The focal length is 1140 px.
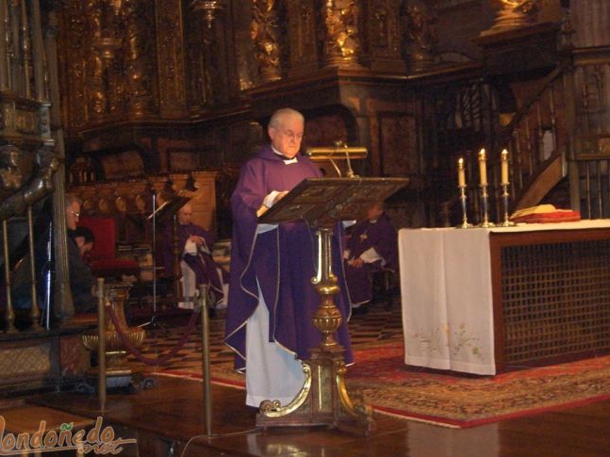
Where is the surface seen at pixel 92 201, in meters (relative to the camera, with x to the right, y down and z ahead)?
(-3.60, -0.46, 19.39)

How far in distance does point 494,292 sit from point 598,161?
14.1 ft

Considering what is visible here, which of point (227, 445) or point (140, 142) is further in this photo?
point (140, 142)

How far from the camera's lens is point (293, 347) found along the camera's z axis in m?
6.53

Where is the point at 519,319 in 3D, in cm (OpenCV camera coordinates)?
(158, 67, 839)

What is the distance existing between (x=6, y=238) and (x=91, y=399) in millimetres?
1287

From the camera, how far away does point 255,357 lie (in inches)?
268

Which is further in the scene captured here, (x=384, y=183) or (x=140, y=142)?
(x=140, y=142)

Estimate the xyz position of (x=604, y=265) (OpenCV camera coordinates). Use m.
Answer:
(2.38, 0.29, 9.04)

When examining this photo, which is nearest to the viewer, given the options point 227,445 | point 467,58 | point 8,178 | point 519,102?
point 227,445

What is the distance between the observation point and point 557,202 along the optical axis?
12330mm

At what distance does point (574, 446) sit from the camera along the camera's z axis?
18.1ft

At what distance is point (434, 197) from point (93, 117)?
778 cm

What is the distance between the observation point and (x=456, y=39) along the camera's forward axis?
1744 cm

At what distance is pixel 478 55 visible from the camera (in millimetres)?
16980

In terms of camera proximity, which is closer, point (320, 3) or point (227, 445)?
point (227, 445)

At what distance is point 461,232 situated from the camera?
8.10m

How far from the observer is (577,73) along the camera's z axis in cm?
1248

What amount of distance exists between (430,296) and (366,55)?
23.3 feet

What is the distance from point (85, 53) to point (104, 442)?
15.2 metres

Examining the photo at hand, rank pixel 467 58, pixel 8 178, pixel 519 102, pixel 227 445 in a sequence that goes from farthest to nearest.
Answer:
pixel 467 58 → pixel 519 102 → pixel 8 178 → pixel 227 445

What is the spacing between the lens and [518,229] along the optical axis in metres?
8.06

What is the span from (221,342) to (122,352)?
127 inches
